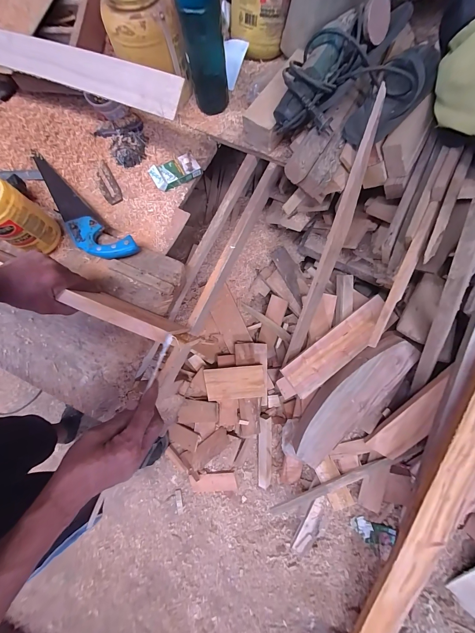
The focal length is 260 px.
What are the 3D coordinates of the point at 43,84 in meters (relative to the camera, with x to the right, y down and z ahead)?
(-0.498, -0.597, 0.665)

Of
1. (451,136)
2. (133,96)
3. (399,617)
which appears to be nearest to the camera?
(133,96)

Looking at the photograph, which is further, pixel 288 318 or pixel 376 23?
pixel 288 318

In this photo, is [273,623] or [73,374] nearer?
[73,374]

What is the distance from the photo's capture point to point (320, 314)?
2.873 feet

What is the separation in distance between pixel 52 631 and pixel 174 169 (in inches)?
66.53

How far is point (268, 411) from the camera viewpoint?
102.6cm

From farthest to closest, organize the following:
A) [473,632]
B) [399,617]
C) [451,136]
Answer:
[473,632]
[399,617]
[451,136]

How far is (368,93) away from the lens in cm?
55.9

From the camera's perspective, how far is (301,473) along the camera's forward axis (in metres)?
0.98

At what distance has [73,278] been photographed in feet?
1.51

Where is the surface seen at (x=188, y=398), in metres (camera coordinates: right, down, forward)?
(-0.203, 0.336, 1.061)

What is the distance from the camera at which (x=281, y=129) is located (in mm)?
549

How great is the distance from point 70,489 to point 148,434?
10.2cm

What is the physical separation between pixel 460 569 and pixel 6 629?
1.77 metres

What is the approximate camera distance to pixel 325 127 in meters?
0.53

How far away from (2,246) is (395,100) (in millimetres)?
922

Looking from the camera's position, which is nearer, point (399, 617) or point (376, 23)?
point (376, 23)

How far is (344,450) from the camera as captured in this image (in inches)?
35.48

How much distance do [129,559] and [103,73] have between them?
158.0 centimetres

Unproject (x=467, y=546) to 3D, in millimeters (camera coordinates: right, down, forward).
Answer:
(875, 875, 984)

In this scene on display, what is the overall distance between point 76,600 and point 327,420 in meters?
1.22

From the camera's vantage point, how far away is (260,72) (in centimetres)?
66.6
